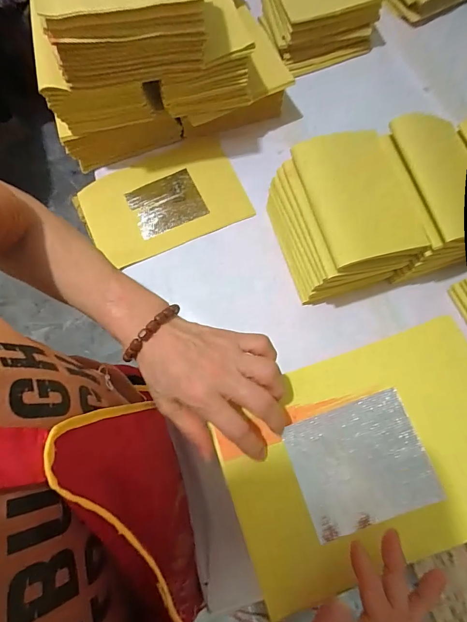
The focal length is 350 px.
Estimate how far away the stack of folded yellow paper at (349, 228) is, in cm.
43.3
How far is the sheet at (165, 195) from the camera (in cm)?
52.4
